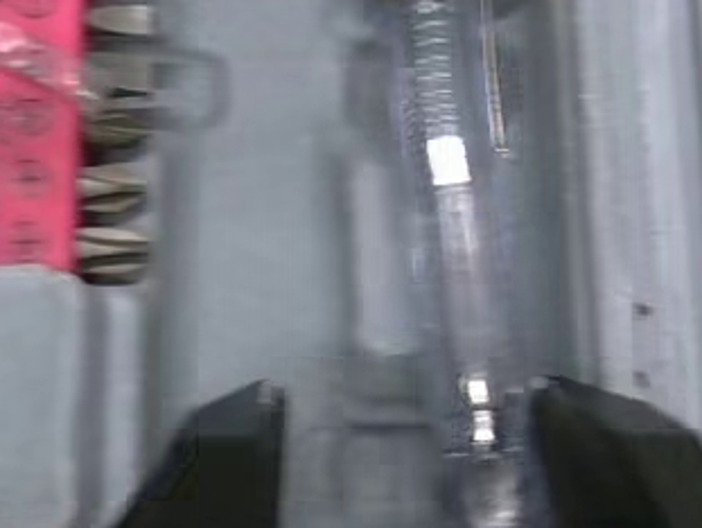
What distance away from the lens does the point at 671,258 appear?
106 mm

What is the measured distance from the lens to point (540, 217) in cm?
11.2

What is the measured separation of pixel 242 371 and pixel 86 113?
0.123 ft

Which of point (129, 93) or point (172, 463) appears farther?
point (129, 93)

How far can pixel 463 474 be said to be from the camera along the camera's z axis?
10.7 cm

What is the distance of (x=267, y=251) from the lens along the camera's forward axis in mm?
114

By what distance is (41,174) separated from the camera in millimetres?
108

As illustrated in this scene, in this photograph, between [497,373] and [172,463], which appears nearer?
[172,463]

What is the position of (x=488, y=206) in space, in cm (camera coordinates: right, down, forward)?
(1.8, -0.7, 11.4)

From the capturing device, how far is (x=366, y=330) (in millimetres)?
110

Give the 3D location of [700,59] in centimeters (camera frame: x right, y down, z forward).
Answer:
(4.5, -2.6, 11.5)

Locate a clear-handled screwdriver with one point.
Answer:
(448, 253)

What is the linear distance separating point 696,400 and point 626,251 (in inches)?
0.76

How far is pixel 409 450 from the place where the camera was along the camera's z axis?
0.108 meters

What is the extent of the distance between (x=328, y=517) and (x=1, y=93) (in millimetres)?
66

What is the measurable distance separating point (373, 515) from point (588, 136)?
0.053 metres

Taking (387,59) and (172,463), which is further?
(387,59)

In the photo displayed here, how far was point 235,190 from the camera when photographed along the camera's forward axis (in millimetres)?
116
